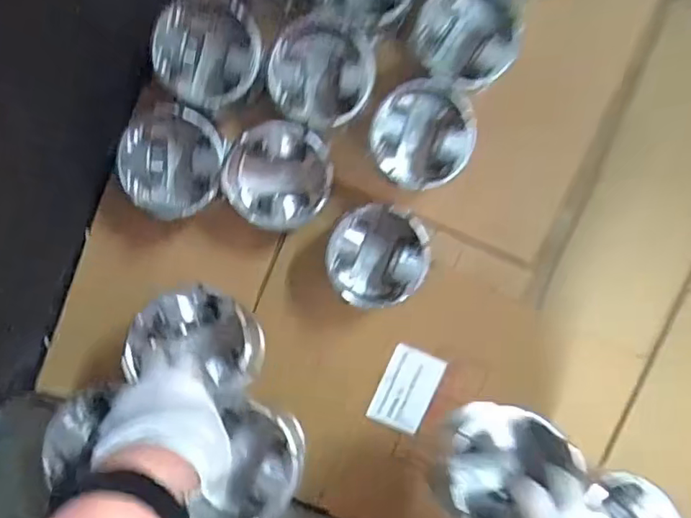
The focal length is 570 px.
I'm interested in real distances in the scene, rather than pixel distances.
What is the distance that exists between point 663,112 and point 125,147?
0.570 metres

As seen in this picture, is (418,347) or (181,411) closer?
(181,411)

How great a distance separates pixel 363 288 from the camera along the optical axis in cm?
61.0

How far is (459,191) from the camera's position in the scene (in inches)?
25.12

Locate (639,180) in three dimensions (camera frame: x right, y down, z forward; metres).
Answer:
(0.334, -0.090, 0.638)

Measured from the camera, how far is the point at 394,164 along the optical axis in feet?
1.988

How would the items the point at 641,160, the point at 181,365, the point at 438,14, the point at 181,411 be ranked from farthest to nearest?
the point at 641,160, the point at 438,14, the point at 181,365, the point at 181,411

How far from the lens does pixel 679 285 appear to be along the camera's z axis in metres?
0.649

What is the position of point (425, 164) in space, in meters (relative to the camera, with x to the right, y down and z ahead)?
(0.085, -0.100, 0.603)

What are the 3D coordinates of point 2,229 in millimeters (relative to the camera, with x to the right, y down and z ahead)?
(-308, -26, 527)

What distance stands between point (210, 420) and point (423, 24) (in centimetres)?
40.4

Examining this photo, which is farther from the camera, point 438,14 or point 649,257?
point 649,257

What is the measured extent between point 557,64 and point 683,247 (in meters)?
0.322

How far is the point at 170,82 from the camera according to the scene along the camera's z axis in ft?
1.840

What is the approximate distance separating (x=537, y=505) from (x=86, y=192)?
0.526m

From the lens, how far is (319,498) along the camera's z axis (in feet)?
2.153

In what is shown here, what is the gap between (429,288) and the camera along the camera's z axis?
65.3 cm

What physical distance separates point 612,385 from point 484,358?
6.26 inches

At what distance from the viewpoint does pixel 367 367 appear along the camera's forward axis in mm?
666

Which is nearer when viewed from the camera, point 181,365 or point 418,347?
point 181,365

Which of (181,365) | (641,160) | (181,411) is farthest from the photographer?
(641,160)

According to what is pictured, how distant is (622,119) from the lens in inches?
24.66

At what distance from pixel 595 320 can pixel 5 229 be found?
621 millimetres
